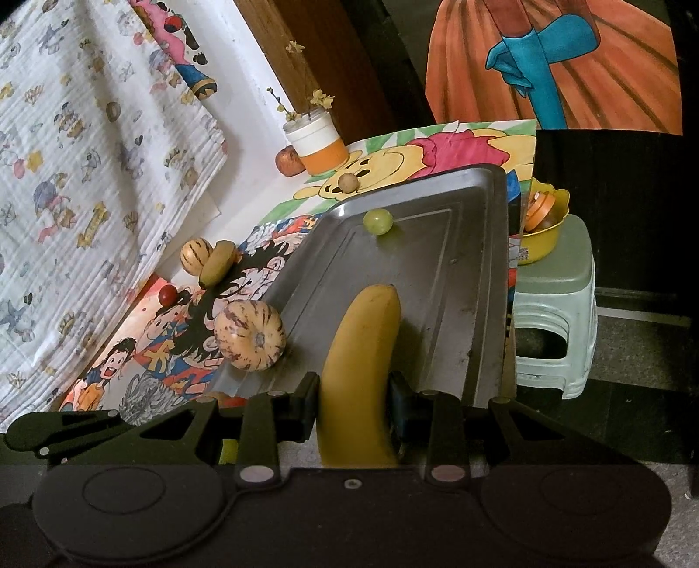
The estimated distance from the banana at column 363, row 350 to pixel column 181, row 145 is 49.7 cm.
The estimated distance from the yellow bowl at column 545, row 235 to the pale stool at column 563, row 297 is 12.0 cm.
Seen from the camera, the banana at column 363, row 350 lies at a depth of 13.9 cm.
